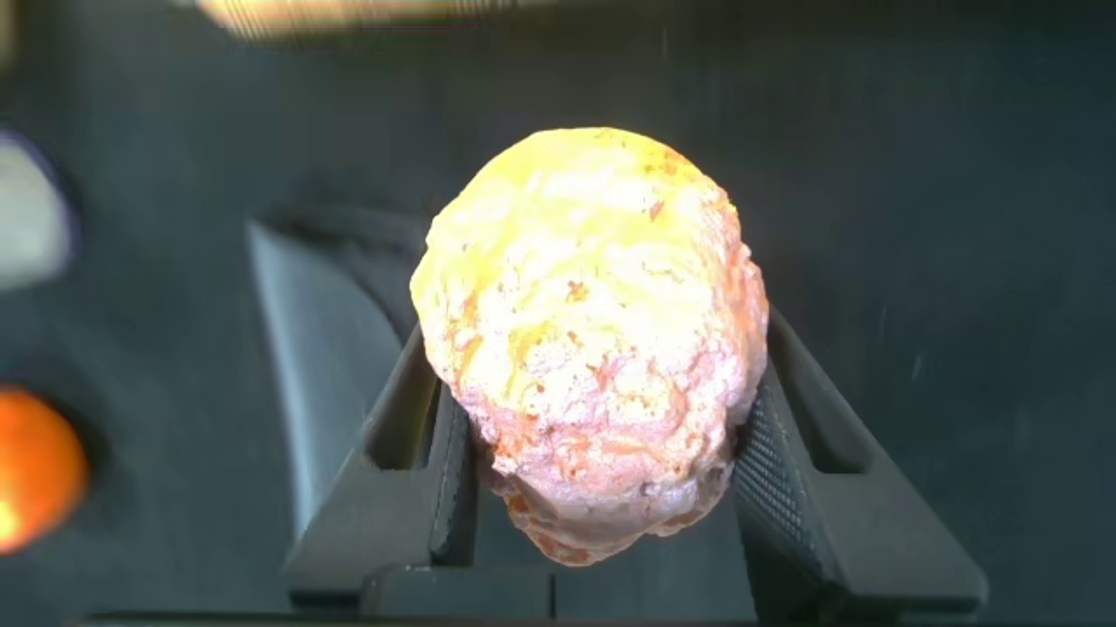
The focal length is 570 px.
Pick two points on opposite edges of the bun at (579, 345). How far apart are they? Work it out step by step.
Physical size ≈ 4.9 cm
Opposite edges: (465, 407), (749, 255)
Apparent size = √((749 - 465)² + (407 - 255)²) = 322 px
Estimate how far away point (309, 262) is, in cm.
25.0
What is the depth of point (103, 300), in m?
0.280
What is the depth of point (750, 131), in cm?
20.7
